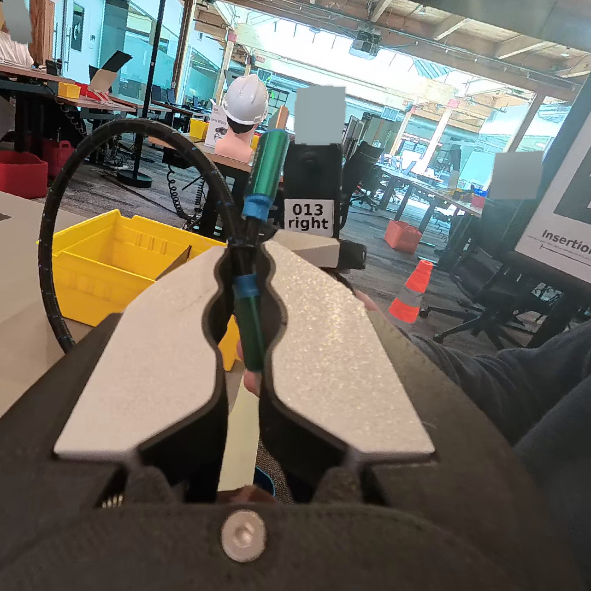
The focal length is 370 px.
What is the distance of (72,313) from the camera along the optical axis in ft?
1.525

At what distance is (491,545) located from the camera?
0.057m

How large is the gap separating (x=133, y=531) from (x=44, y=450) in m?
0.024

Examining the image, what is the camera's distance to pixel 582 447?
0.274 m

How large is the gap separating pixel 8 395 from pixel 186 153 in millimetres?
359

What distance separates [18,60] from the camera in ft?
7.419

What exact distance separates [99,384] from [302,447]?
0.136ft

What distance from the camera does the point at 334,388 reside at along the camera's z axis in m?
0.076

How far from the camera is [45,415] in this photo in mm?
64

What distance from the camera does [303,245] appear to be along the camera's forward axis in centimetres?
17.8

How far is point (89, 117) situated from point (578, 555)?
381.8 cm

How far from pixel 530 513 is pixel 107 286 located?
466 mm

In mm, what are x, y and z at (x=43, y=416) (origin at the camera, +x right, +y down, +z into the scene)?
(-47, 22, 64)

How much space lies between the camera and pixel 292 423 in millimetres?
69

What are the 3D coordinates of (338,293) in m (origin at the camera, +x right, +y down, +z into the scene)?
(0.011, -0.001, 0.102)

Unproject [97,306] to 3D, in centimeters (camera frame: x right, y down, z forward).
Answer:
(-26.0, 1.4, 45.5)

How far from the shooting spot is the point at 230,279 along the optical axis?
12.2 centimetres
